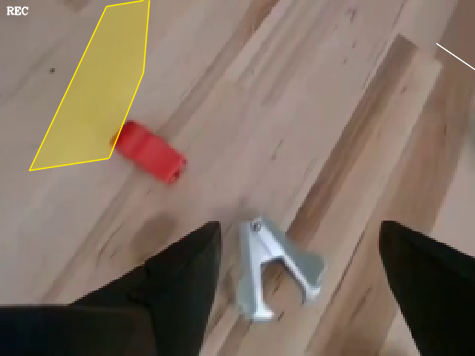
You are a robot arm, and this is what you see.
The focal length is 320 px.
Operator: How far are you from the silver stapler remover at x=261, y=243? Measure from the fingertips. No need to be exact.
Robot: Around 72 mm, I'd say.
